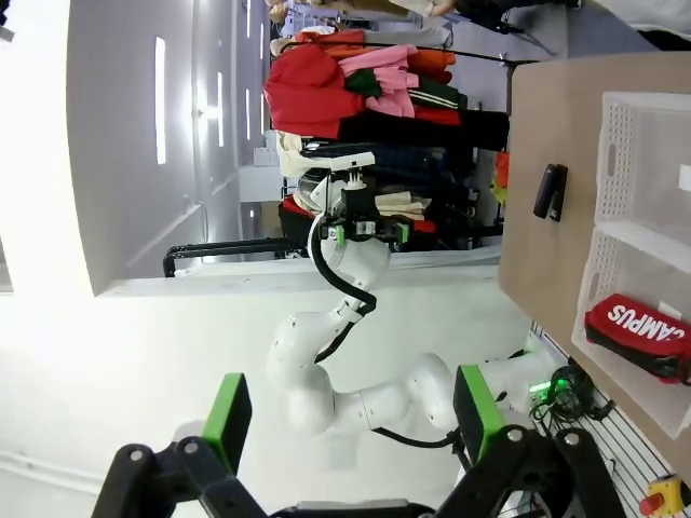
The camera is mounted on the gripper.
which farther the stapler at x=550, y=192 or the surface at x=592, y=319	The stapler at x=550, y=192.
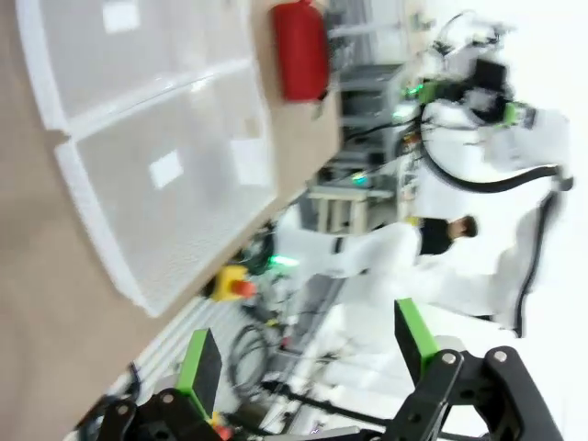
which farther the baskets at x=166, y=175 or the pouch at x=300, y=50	The pouch.
